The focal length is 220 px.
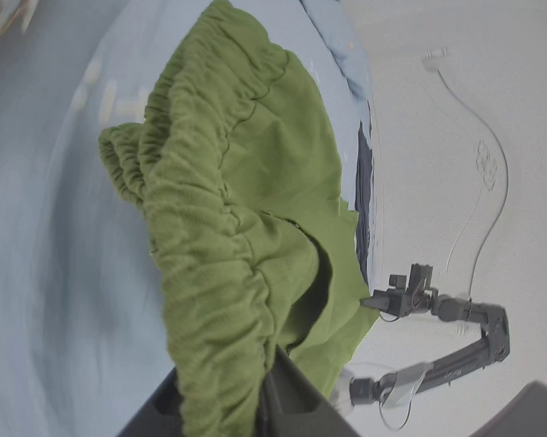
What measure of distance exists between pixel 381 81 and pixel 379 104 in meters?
0.156

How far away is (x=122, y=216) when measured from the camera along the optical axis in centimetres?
10.3

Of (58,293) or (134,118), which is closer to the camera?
(58,293)

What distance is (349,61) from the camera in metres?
0.620

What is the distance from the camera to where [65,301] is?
74 millimetres

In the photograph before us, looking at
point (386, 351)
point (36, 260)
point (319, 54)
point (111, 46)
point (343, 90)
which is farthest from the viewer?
point (386, 351)

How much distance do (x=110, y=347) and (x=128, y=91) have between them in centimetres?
15.6

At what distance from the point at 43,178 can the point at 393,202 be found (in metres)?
1.147

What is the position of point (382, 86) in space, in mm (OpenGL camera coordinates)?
(641, 732, -1074)

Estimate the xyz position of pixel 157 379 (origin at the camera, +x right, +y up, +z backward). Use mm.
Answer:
(-77, -115, -116)

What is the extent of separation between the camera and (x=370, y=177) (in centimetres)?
89.1

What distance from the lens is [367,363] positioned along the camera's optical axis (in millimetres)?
908

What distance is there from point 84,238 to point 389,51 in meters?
1.724

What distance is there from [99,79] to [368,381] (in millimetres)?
774

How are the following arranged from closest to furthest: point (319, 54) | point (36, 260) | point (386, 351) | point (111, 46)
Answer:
point (36, 260), point (111, 46), point (319, 54), point (386, 351)

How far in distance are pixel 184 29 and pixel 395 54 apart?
1.543 m

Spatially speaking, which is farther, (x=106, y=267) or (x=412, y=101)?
(x=412, y=101)

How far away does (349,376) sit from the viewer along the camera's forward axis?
53.8cm

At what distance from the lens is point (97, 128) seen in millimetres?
88

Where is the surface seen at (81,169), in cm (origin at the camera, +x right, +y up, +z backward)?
(-9.6, 2.6, -8.2)

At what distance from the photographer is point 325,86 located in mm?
466

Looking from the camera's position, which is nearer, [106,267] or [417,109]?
[106,267]

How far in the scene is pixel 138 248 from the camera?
4.40 inches
